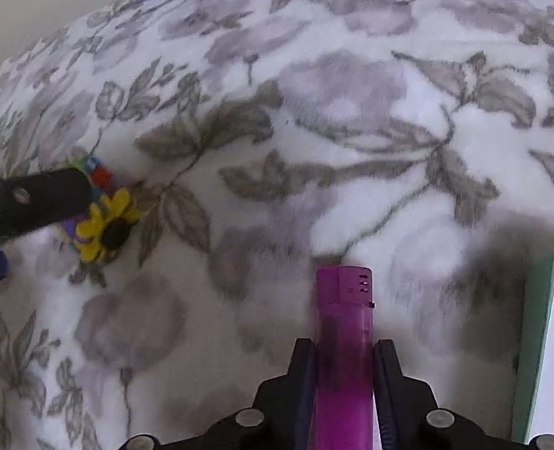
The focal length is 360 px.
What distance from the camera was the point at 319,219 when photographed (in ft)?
0.47

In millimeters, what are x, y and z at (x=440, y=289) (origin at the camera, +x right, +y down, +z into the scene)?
(58, 23, 119)

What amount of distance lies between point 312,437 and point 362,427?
0.060ft

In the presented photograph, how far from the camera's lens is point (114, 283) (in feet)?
0.53

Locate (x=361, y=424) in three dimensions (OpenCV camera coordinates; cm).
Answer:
(2.6, 6.5, 10.2)

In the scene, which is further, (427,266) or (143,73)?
(143,73)

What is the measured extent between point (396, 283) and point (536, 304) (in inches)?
2.01

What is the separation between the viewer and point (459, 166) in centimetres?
13.6

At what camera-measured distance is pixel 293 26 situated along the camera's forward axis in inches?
7.96

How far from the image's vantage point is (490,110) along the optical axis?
0.14 m

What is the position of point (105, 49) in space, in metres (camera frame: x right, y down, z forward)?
(-0.158, -0.156, 0.270)

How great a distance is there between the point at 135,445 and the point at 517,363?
0.401ft

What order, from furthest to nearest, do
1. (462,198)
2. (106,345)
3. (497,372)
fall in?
(106,345)
(462,198)
(497,372)

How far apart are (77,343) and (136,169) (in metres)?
0.10

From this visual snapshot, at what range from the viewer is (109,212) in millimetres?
149

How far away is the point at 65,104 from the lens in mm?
252

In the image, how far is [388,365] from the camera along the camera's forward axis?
9.4cm

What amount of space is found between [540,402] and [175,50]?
0.28 m

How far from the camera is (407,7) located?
0.19m

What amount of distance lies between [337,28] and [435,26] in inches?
2.27

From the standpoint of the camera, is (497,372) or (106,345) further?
(106,345)

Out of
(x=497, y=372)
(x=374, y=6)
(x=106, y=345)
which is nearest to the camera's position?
(x=497, y=372)
